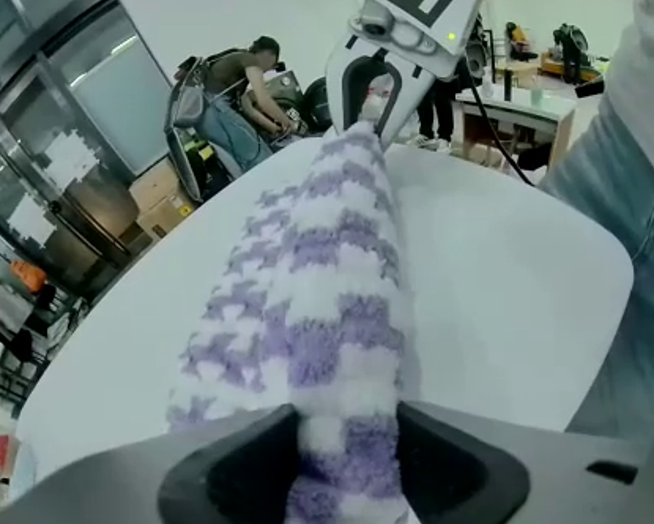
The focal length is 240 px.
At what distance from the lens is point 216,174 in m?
2.264

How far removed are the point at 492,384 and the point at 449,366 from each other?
0.028 m

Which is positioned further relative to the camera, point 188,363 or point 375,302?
point 188,363

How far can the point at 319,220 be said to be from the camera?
0.148 metres

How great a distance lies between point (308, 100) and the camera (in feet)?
5.756

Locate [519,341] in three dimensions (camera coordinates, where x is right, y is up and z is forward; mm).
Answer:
(120, -48, 118)

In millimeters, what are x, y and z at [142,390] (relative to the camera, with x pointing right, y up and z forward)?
(-198, -131, 196)

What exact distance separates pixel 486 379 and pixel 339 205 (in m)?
0.140

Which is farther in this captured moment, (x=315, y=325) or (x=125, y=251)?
(x=125, y=251)

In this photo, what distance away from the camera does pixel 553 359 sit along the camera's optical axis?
0.102 m

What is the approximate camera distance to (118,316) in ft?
1.064

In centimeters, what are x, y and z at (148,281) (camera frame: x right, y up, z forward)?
(-29.9, -2.8, 34.9)

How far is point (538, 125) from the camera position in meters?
0.882

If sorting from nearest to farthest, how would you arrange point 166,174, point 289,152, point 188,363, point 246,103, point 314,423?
1. point 314,423
2. point 188,363
3. point 289,152
4. point 246,103
5. point 166,174

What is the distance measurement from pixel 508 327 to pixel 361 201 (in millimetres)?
128

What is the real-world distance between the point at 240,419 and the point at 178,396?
0.134 m

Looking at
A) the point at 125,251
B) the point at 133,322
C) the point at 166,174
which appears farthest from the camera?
the point at 125,251

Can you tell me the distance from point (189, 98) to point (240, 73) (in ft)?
1.154

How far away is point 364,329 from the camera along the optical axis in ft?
0.364

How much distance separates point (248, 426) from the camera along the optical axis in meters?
0.076

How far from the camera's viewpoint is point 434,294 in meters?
0.163

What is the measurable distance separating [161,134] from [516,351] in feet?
11.048

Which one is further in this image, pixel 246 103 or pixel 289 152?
pixel 246 103
